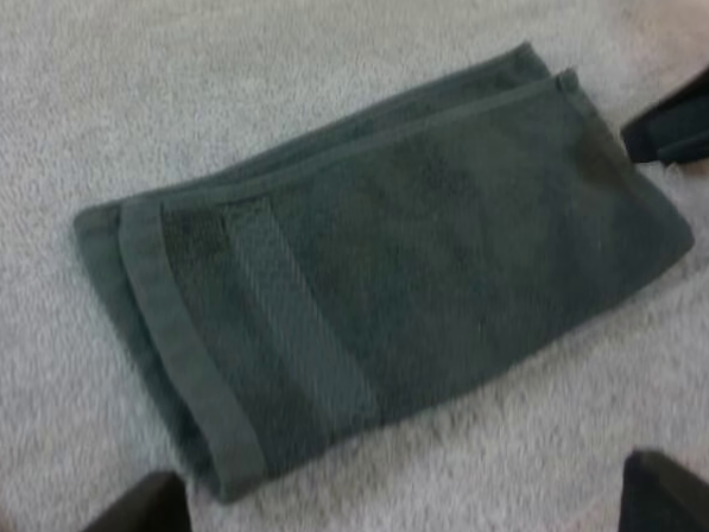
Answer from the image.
- I'd like the distance from the camera to point (430, 476). Use mm.
- 295 millimeters
- Could you estimate how far the towel at (273, 310) is from the camera, in mm?
- 299 millimeters
- Looking at this photo, would you say point (532, 46) is nearer to the camera than point (149, 472)?
- No
- I need to know: is point (89, 442) nearer the camera than point (362, 73) is?
- Yes
- When you look at this picture and think about how far things are from the camera, which would you say is nearer, point (46, 392) or point (627, 55)?
- Point (46, 392)
